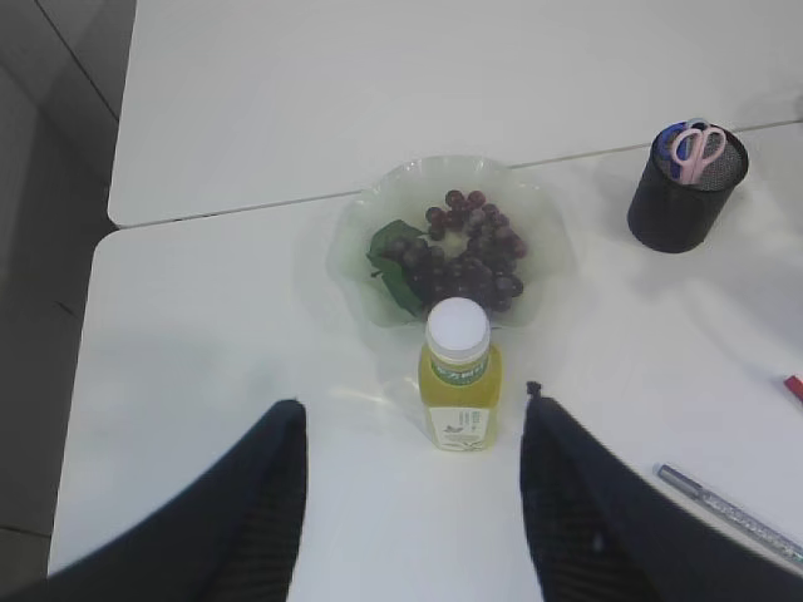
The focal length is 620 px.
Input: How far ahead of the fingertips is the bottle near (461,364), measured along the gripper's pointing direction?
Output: 24.9 cm
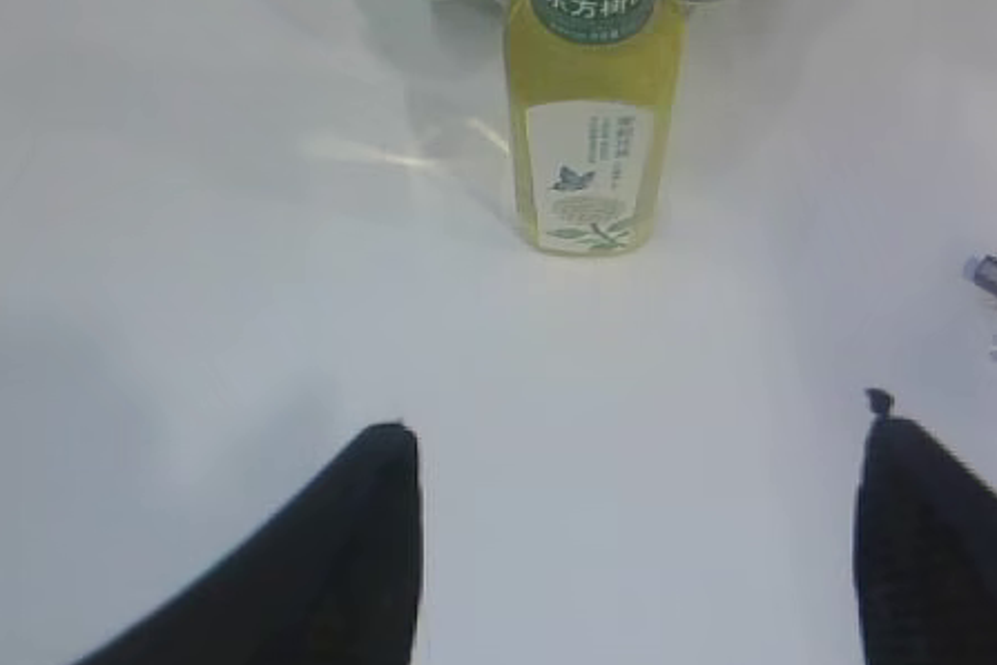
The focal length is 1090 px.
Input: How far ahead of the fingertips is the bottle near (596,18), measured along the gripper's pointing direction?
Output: 23.2 cm
